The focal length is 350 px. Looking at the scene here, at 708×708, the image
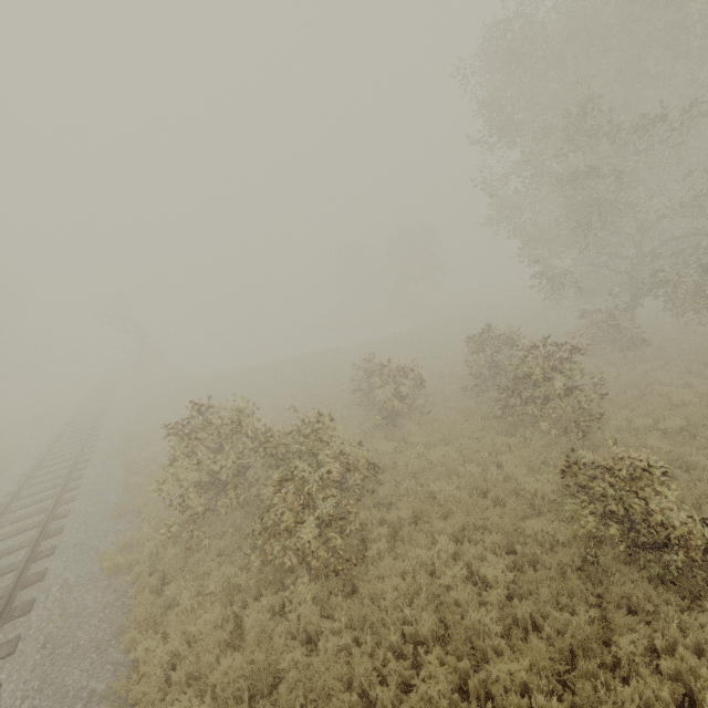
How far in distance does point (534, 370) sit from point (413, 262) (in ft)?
114

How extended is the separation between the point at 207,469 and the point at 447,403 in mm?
9043

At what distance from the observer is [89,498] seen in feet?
38.4

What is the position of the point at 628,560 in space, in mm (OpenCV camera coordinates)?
(4826, 3622, 6215)

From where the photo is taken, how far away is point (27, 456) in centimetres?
1772

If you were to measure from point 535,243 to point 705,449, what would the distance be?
13475 mm

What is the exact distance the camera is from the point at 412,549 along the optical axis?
739 centimetres

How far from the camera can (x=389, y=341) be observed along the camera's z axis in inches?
1212

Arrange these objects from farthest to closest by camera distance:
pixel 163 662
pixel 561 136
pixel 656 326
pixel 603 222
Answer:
1. pixel 656 326
2. pixel 561 136
3. pixel 603 222
4. pixel 163 662

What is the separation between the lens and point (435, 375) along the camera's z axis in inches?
727

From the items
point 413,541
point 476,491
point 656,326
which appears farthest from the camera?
point 656,326

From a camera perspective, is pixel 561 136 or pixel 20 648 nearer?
pixel 20 648

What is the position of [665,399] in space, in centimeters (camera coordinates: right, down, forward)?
(988, 146, 1123)

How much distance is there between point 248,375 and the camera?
2823cm

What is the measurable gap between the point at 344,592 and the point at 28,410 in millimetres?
34406

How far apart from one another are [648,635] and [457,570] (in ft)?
8.86

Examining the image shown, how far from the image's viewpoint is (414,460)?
10.1 meters

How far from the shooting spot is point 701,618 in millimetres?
4910

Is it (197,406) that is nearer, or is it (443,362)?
(197,406)

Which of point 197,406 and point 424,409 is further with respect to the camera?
point 424,409

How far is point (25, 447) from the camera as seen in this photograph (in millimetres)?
19141
